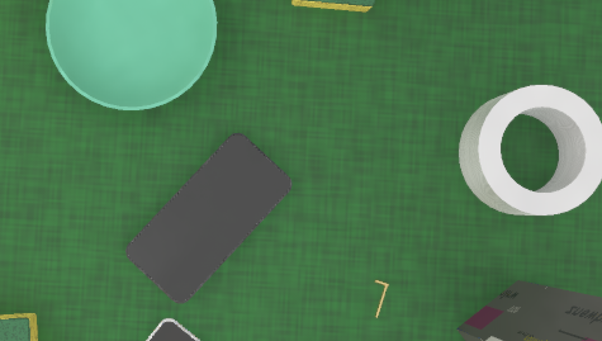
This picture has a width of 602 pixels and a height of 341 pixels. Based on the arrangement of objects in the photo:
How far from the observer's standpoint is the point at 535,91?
69.1cm

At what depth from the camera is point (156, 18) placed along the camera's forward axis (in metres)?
0.688

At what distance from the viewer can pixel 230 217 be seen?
0.684 m

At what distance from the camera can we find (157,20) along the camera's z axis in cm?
68.8

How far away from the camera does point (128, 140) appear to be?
0.682 m

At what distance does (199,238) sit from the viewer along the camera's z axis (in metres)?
0.679

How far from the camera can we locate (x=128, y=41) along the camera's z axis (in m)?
0.683

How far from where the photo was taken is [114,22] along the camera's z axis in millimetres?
682

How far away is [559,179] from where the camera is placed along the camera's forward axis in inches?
28.41

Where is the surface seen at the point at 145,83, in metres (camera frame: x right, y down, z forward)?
(-0.144, -0.081, 0.680)
